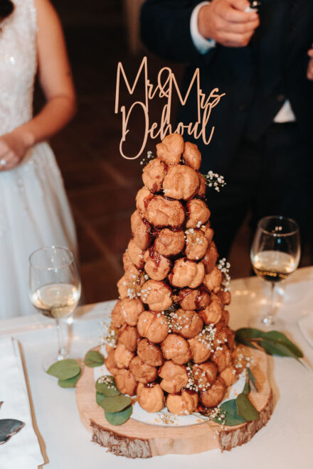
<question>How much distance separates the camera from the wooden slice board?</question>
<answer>1.19 m</answer>
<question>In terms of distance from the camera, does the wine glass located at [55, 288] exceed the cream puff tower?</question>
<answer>Yes</answer>
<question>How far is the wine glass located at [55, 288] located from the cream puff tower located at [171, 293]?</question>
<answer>0.28 m</answer>
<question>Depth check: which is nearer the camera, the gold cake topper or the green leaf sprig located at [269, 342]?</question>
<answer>The gold cake topper</answer>
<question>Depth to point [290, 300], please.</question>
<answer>1.60 m</answer>
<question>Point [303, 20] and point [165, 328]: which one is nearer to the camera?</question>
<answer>Point [165, 328]</answer>
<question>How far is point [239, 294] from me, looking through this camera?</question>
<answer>1.61 m</answer>
